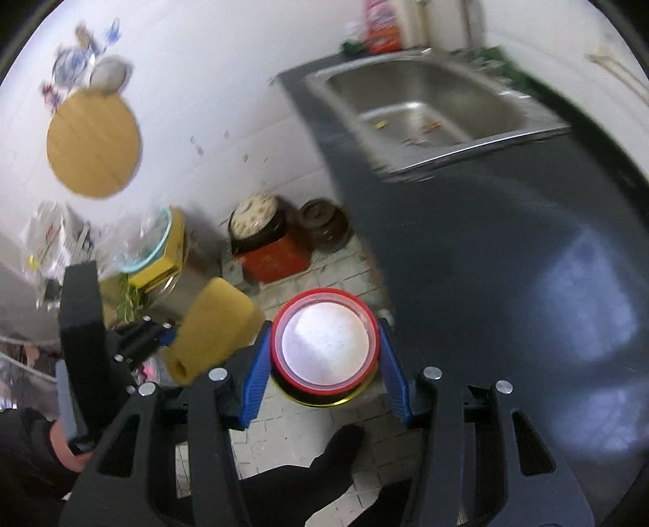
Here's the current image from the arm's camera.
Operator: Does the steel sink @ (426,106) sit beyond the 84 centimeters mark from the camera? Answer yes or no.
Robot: No.
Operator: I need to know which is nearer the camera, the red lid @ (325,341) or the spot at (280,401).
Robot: The red lid @ (325,341).
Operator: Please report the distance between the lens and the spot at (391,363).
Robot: 8.6 centimeters.
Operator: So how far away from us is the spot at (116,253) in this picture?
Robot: 70.2 centimeters.
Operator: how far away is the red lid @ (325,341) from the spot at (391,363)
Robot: 3.4 centimeters.
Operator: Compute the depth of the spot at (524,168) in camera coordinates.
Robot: 22.5 centimeters.
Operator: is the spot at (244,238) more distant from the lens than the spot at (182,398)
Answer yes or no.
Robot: Yes.
